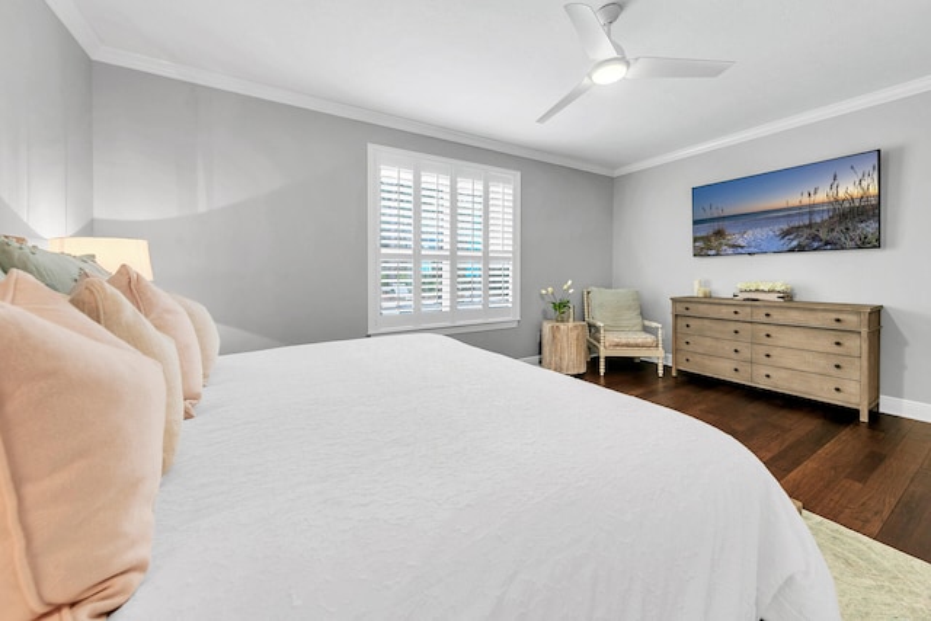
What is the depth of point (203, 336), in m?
1.582
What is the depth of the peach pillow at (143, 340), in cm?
76.8
